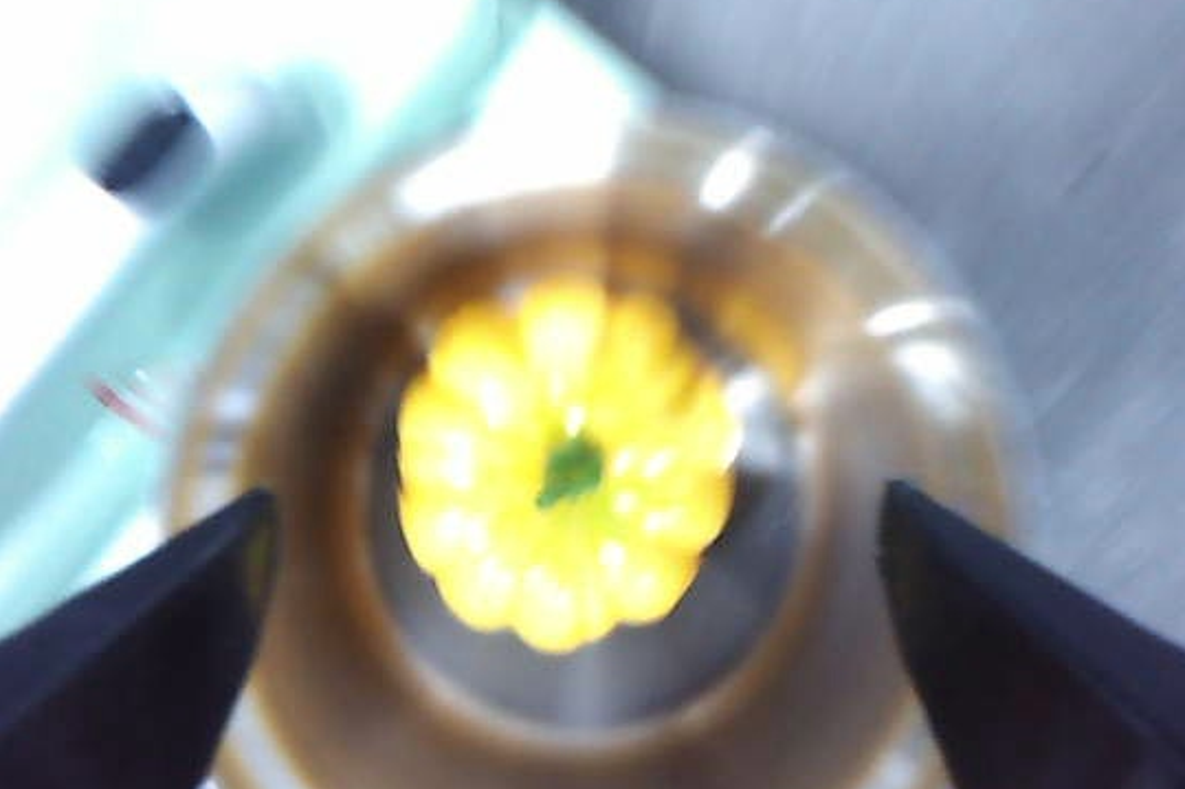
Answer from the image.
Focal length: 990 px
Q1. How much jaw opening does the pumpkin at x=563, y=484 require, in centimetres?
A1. 7.3 centimetres

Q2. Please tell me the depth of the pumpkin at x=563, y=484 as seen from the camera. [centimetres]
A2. 20.7 centimetres

